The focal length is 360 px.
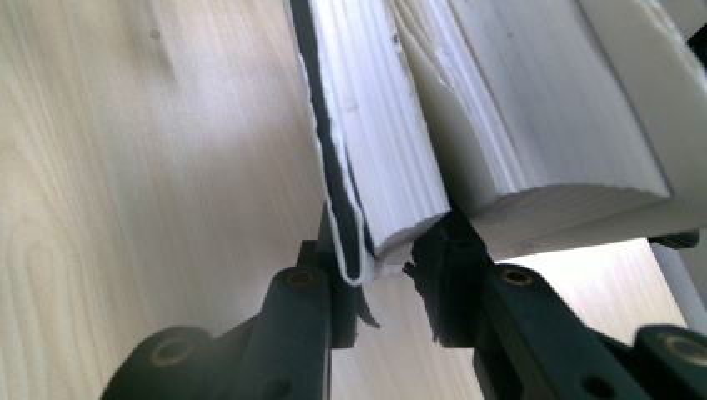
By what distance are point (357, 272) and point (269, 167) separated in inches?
6.58

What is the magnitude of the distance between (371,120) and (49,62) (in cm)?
20.8

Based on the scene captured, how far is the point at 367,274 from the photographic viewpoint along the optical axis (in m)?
0.079

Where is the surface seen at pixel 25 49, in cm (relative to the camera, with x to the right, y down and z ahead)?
(-16.9, -7.8, 18.7)

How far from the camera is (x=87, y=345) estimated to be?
16.7cm

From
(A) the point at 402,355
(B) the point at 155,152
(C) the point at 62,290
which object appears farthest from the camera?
(A) the point at 402,355

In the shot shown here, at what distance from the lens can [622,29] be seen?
0.271 feet

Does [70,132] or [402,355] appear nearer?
[70,132]

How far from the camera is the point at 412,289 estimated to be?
10.07 inches

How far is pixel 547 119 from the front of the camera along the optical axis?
3.12 inches

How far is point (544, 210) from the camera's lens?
90 millimetres

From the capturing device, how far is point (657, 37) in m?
0.078

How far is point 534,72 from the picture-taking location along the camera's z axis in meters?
0.082

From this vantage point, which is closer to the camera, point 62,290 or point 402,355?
point 62,290

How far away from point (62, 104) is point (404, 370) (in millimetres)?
251

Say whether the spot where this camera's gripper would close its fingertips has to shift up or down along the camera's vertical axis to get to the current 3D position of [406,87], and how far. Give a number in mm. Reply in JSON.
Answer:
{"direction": "up", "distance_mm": 31}

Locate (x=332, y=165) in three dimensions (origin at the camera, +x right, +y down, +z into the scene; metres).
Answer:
(-0.004, -0.007, 0.077)

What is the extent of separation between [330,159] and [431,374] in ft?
0.715

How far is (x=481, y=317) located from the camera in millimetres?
77

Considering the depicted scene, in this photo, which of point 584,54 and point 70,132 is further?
point 70,132

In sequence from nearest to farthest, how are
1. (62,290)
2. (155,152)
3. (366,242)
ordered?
(366,242) → (62,290) → (155,152)

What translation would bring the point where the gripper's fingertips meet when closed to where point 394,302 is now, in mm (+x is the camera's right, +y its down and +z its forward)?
(19, 63, 134)

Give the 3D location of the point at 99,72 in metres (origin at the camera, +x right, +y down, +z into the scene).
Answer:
(-0.141, -0.071, 0.200)

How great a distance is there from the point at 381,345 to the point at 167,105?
198mm

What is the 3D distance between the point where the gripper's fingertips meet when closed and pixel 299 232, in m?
0.125

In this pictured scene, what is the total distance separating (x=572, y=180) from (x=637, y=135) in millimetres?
20

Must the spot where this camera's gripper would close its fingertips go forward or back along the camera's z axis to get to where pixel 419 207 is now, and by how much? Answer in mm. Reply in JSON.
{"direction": "back", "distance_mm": 40}
